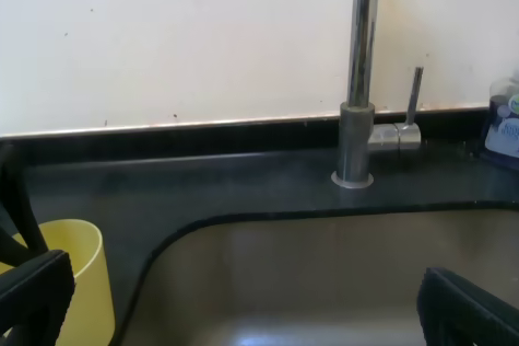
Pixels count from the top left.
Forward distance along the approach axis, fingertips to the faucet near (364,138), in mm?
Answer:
Along where the gripper points, the separation between its tips and the faucet near (364,138) is 281 mm.
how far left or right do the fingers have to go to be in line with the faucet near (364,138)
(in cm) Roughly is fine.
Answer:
I need to move sideways to line up with the faucet near (364,138), and the move is 12 cm right.
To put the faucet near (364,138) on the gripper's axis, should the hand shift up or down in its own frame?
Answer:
In the gripper frame, the vertical direction toward the faucet near (364,138) is down.
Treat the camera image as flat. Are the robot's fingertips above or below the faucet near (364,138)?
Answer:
The robot's fingertips appear below the faucet near (364,138) in the camera image.
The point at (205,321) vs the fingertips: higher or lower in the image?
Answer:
The point at (205,321) is lower in the image.
